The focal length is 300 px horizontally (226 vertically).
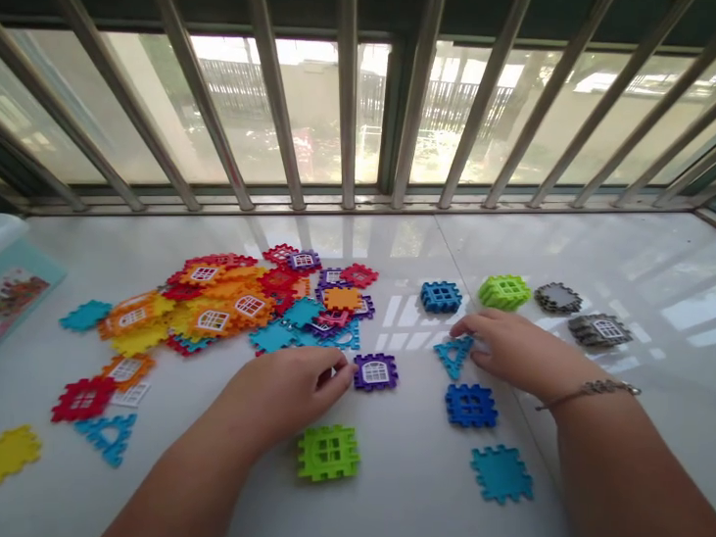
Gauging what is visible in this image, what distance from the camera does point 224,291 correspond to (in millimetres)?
419

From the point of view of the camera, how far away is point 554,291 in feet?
1.474

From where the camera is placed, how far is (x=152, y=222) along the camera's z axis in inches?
24.27

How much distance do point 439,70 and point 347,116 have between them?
21.520 feet

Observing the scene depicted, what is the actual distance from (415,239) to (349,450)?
1.867 feet

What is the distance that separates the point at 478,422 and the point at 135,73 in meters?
2.183

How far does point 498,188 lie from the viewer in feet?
1.920

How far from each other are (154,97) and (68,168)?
4.251 feet

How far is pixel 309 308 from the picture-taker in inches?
16.72

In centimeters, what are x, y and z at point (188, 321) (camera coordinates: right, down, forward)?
(-21.4, 8.9, 39.6)

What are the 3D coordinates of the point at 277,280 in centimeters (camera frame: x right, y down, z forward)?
(-12.2, 2.4, 47.1)

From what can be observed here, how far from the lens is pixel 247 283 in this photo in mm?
445

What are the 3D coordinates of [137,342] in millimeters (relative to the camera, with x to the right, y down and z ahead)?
(-272, 121, 388)

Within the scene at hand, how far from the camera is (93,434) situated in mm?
323

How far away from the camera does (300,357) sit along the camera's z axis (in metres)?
0.284

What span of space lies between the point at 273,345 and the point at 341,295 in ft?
0.408

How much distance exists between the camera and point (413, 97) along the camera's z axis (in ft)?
1.402
